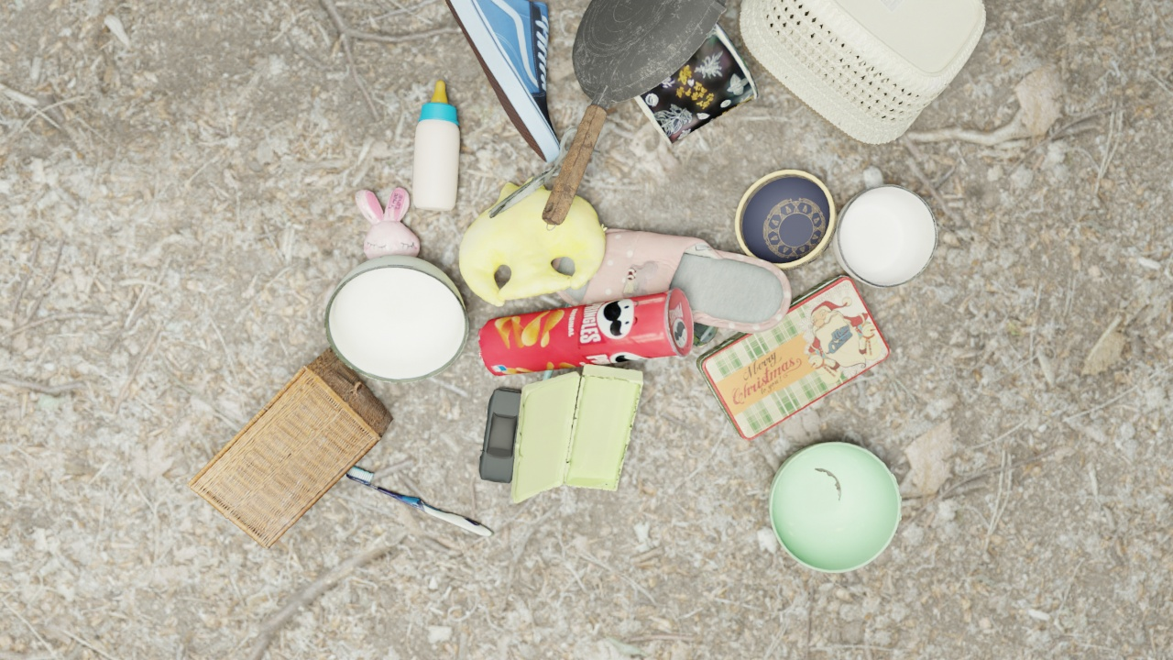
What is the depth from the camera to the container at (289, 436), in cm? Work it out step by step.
Edges: (362, 380), (226, 518)
Physical size across the line of sight ≈ 21.7 cm
Size in the image = √((362 − 226)² + (518 − 380)²) = 194 px
Focal length ≈ 840 px
Depth = focal length × physical size ÷ size in the image = 840 × 21.7 ÷ 194 = 94.0 cm
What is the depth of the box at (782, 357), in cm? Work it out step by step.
Edges: (719, 401), (870, 312)
Physical size across the line of sight ≈ 20.5 cm
Size in the image = √((870 − 719)² + (401 − 312)²) = 175 px
Depth = focal length × physical size ÷ size in the image = 840 × 20.5 ÷ 175 = 98.4 cm
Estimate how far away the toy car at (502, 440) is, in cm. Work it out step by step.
Edges: (504, 387), (494, 482)
Physical size across the line of sight ≈ 11.2 cm
Size in the image = √((504 − 494)² + (482 − 387)²) = 96 px
Depth = focal length × physical size ÷ size in the image = 840 × 11.2 ÷ 96 = 98.0 cm
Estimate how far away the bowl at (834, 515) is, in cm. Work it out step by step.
Edges: (768, 505), (901, 505)
Physical size across the line of sight ≈ 15.5 cm
Size in the image = 901 − 768 = 133 px
Depth = focal length × physical size ÷ size in the image = 840 × 15.5 ÷ 133 = 97.9 cm
